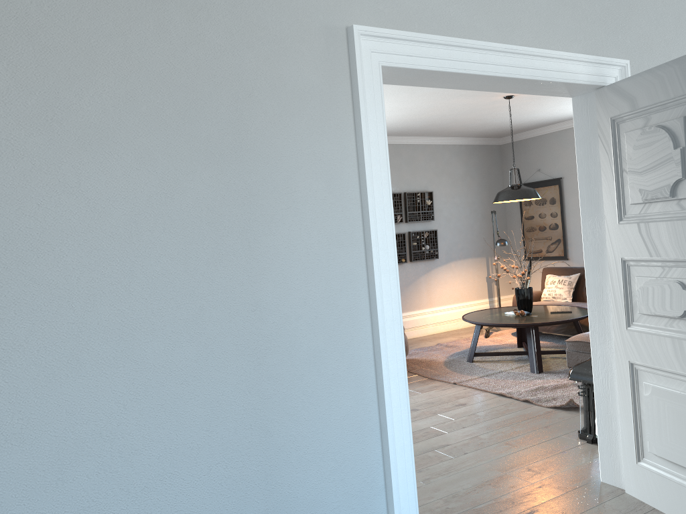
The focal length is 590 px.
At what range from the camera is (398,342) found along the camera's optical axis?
2.27m

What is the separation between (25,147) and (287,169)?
2.63 feet

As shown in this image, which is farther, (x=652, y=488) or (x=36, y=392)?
(x=652, y=488)

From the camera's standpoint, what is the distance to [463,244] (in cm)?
863

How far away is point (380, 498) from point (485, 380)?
346cm

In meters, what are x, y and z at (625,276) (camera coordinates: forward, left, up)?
(2.92, -1.39, -0.11)

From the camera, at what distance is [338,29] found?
7.16 feet

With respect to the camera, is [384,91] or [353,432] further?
[384,91]

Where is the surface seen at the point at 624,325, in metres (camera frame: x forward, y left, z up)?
(2.95, -1.40, -0.36)

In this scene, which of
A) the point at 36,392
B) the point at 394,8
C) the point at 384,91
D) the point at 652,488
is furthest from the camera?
the point at 384,91

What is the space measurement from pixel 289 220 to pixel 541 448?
8.52ft

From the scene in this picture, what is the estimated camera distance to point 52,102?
1.69 m

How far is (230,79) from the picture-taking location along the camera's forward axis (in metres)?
1.96

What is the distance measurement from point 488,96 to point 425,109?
686 millimetres

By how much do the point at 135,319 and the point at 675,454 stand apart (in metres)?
2.42

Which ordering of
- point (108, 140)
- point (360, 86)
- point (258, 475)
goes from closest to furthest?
1. point (108, 140)
2. point (258, 475)
3. point (360, 86)

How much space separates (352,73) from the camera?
86.4 inches

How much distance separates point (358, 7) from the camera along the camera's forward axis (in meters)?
2.23

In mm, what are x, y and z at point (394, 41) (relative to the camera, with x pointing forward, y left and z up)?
(2278, -197, 811)

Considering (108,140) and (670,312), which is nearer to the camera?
(108,140)

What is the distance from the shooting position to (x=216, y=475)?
6.27 feet

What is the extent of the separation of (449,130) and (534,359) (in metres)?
3.52

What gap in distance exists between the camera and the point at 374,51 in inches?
88.0
